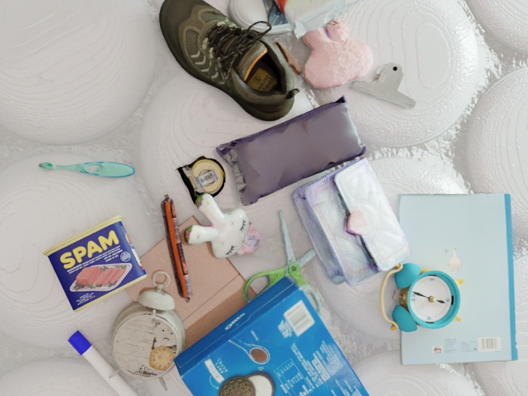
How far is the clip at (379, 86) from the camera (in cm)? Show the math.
Endpoints: (350, 83), (415, 105)
Real size ≈ 10.2 cm
Size in pixels = √((415 - 350)² + (105 - 83)²) = 69 px
Focal length ≈ 690 px
Depth = focal length × real size / size in pixels = 690 × 10.2 / 69 = 102.0 cm
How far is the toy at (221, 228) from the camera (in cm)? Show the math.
Endpoints: (197, 208), (260, 236)
Real size ≈ 9.7 cm
Size in pixels = √((260 - 197)² + (236 - 208)²) = 69 px
Depth = focal length × real size / size in pixels = 690 × 9.7 / 69 = 97.0 cm
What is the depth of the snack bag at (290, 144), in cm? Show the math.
Endpoints: (235, 172), (353, 122)
Real size ≈ 18.4 cm
Size in pixels = √((353 - 235)² + (172 - 122)²) = 128 px
Depth = focal length × real size / size in pixels = 690 × 18.4 / 128 = 99.2 cm
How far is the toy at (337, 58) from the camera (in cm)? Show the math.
Endpoints: (303, 66), (372, 66)
Real size ≈ 10.1 cm
Size in pixels = 372 - 303 = 69 px
Depth = focal length × real size / size in pixels = 690 × 10.1 / 69 = 101.0 cm
